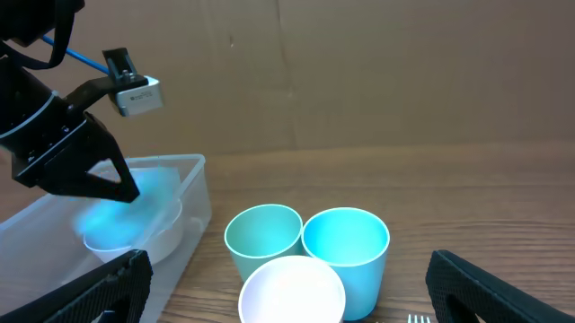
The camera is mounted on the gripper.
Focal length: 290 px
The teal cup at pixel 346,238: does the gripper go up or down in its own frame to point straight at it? down
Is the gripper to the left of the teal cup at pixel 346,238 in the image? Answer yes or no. Yes.
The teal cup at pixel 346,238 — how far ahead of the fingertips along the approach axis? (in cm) 16.5
